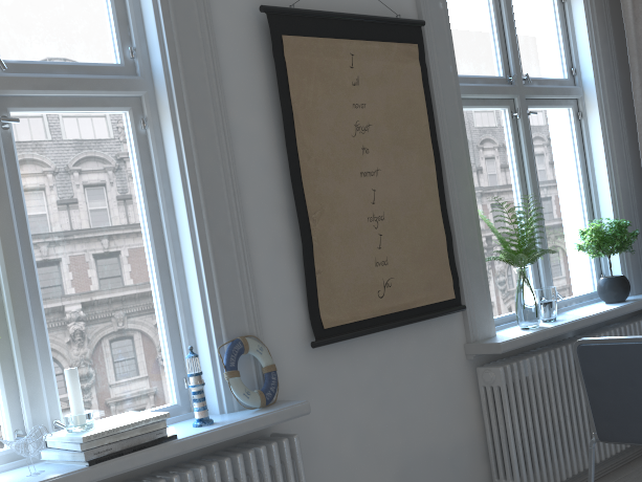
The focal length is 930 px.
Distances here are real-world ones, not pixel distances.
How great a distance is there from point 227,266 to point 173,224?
0.21m

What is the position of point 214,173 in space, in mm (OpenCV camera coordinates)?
(-328, -207, 2925)

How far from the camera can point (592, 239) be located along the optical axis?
4260mm

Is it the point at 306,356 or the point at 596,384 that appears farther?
the point at 306,356

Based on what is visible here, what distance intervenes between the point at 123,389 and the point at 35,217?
56 centimetres

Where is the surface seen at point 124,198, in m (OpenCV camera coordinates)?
(-0.59, -0.13, 2.88)

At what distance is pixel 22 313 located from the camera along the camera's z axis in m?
2.58

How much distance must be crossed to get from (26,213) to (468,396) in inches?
72.0

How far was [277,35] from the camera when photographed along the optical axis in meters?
3.11

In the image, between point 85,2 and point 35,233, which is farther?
point 85,2

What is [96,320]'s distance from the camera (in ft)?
9.10

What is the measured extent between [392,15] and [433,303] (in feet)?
3.62

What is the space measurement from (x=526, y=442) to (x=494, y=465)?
0.16 m

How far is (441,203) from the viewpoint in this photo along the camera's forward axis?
3.58 metres

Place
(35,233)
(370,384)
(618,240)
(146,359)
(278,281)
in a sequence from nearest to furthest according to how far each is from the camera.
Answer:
(35,233) < (146,359) < (278,281) < (370,384) < (618,240)

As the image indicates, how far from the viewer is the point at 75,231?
2.77 meters

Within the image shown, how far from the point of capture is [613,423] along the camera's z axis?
292 centimetres

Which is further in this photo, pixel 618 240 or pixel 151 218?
pixel 618 240

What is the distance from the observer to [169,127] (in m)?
2.89

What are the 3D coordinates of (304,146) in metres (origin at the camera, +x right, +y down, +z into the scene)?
(-0.05, -0.32, 3.15)

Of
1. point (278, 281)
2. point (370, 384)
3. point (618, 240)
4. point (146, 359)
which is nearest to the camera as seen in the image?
point (146, 359)

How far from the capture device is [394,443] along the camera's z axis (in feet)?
10.9

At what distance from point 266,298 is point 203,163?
474 millimetres
